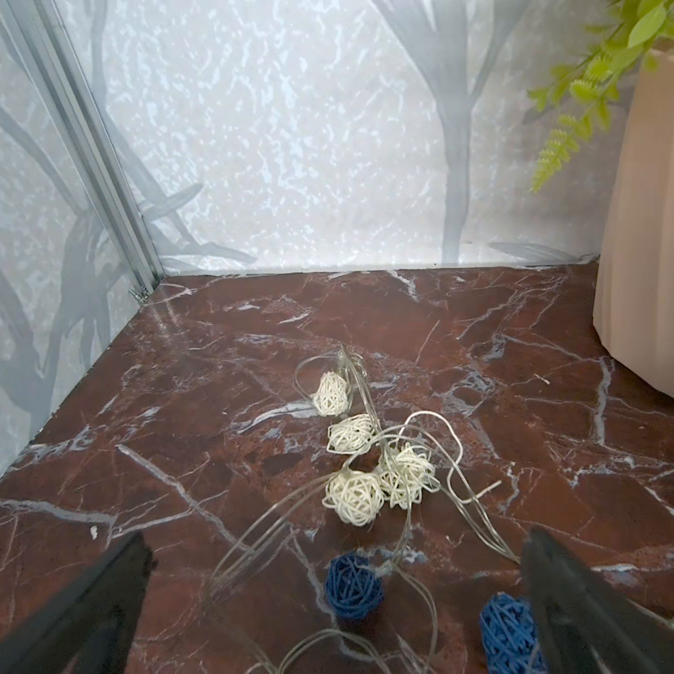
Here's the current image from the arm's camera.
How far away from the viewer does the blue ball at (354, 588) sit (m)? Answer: 0.177
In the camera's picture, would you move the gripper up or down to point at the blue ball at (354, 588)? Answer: down
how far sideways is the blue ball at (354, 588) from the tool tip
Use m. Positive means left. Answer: -0.011
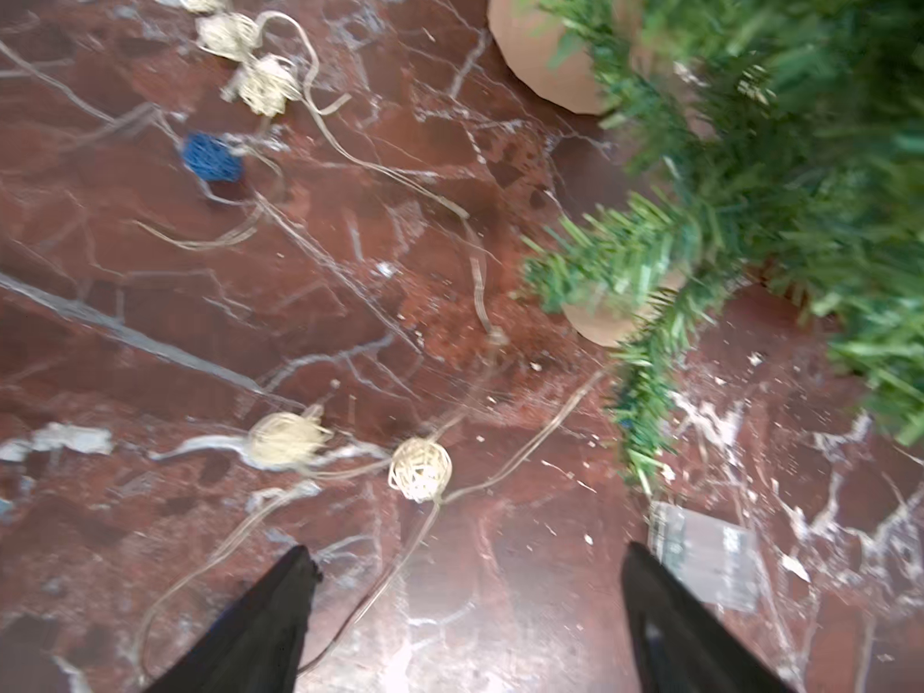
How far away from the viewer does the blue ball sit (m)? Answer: 0.223
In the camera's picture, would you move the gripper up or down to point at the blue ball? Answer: up
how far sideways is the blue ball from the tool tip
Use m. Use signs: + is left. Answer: 0.146
